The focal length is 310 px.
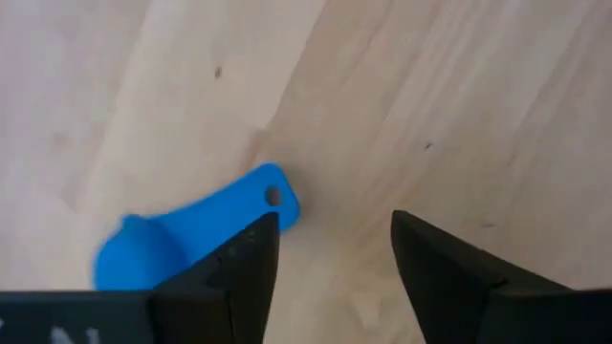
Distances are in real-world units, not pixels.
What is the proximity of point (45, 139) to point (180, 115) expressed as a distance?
107 mm

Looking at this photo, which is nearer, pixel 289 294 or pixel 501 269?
pixel 501 269

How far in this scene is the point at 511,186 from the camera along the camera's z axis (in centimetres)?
12.4

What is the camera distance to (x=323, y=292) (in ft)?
0.491

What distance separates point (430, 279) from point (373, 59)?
9.7 cm

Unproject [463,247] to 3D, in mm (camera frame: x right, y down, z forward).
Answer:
(38, 18, 75)

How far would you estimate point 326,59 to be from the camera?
14.4 centimetres

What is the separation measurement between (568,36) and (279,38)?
118 millimetres

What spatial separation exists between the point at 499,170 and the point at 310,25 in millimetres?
105

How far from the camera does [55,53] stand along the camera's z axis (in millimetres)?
193

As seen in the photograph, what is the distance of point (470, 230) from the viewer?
12.9 cm

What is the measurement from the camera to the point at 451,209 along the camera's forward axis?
131 mm

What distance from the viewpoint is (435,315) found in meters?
0.078

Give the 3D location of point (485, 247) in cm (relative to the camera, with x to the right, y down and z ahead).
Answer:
(7.4, 3.0, 12.8)

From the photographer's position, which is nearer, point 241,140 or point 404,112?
point 404,112

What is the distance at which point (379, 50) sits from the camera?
0.137 metres

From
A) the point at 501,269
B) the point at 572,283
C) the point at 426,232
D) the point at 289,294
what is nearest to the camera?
the point at 501,269
